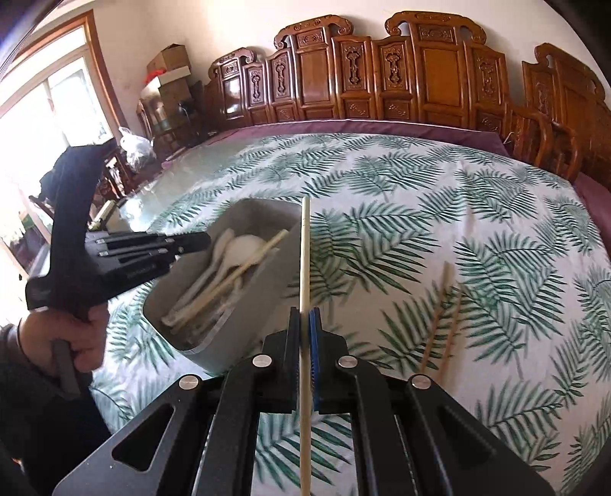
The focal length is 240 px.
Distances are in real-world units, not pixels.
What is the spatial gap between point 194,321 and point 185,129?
6.116 ft

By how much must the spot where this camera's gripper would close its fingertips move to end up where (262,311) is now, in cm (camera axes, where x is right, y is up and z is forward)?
(-4.2, -1.7, 9.8)

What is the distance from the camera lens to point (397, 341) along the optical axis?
0.626ft

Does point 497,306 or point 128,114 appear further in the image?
point 128,114

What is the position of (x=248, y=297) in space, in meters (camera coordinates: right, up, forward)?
(-0.050, -0.035, 0.202)

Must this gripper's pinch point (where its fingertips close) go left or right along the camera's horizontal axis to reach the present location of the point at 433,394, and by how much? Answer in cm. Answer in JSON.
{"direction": "right", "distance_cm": 4.0}

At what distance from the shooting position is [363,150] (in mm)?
483

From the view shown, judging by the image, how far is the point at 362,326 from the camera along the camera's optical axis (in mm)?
210

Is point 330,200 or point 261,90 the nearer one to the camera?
point 330,200

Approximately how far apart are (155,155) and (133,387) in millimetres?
1815

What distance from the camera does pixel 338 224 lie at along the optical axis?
1.036 feet

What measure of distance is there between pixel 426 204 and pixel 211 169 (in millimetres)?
579

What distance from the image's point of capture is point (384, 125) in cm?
91.6

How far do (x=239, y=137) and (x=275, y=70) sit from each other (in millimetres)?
524

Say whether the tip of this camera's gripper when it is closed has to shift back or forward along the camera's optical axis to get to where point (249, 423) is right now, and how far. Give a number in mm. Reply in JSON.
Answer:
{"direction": "back", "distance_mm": 77}

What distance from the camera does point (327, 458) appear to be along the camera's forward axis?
0.435 ft

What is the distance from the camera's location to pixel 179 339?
0.238 m

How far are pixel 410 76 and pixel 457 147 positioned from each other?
0.738m

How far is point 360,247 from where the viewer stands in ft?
0.920

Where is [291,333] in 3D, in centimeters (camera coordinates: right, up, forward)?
(-0.5, -3.3, 9.9)

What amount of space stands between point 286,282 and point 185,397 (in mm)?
202

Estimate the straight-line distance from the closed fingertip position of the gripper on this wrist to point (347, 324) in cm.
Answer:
9.9

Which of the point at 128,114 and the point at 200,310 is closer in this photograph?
the point at 200,310

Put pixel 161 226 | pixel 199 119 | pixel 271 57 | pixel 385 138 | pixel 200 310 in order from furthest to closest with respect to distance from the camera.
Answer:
pixel 199 119, pixel 271 57, pixel 385 138, pixel 161 226, pixel 200 310

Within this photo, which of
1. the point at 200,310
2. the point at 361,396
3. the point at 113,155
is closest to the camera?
the point at 361,396

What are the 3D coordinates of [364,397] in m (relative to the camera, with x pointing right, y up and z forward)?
(0.018, -0.042, 0.061)

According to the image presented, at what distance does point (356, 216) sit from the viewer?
324 mm
